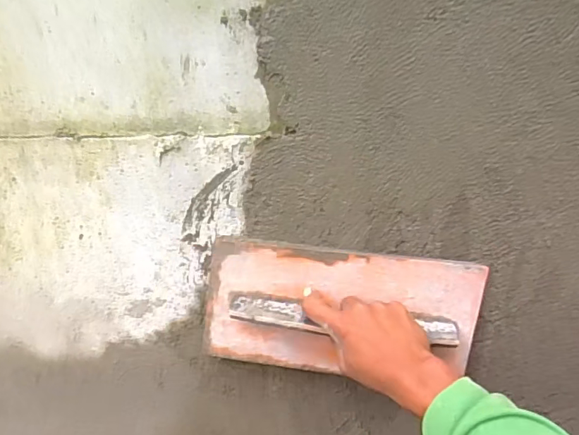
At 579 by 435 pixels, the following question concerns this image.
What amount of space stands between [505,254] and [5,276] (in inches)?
23.16

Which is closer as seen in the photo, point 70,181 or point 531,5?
point 531,5

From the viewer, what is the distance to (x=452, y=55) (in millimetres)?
491

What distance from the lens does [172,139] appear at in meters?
0.516

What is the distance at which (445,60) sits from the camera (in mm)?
493

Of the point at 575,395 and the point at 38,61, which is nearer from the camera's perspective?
the point at 38,61

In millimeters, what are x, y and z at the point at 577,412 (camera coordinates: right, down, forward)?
(376, 255, 623)

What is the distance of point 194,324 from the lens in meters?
0.581

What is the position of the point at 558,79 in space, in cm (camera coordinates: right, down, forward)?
(28.1, -14.4, 49.9)

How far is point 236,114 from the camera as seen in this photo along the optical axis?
0.510 meters

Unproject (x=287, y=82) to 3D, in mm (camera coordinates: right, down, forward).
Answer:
(-2, -141, 500)

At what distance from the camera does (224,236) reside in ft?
1.758

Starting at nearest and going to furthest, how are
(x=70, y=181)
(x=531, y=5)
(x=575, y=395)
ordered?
(x=531, y=5) < (x=70, y=181) < (x=575, y=395)

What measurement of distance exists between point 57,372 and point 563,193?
0.639 meters

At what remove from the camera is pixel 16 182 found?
52.9 centimetres

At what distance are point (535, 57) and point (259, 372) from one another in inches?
18.69

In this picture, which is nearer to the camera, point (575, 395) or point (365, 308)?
point (365, 308)

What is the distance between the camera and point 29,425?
61.5cm

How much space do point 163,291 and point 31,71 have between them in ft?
0.911

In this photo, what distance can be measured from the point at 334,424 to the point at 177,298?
0.263m

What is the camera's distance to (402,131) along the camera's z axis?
514mm

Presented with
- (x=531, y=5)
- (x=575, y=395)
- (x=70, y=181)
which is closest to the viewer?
(x=531, y=5)

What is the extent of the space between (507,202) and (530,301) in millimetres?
131
